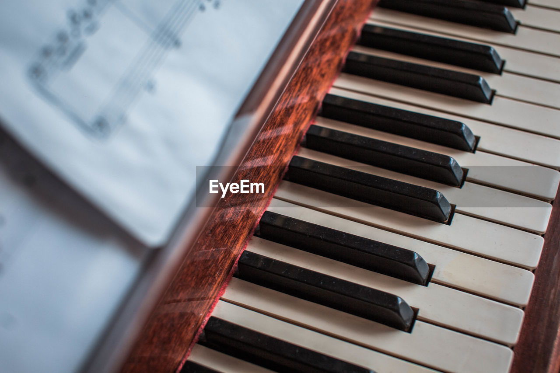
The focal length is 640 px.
Please tell me the depth of point (77, 224) as seen from the camera. A rough figure will do. -> 259mm
Has the black piano key at pixel (326, 291) got more than 130mm of space between it and the camera? Reply YES or NO. -> YES
Taking 200mm as the threshold, is point (299, 192) beyond it from the camera? Reply YES or NO. -> YES
depth of the piano key at pixel (415, 294)
A rough figure will do. -> 320mm
Is point (548, 231) more than 200mm from where the picture was taken? Reply YES or NO. -> YES
the depth at point (193, 175)? A rough figure will do. -> 270mm
Judging from the image, how far is point (77, 224) from the piano key at pixel (415, 294)? A rough figure will do. -> 167mm
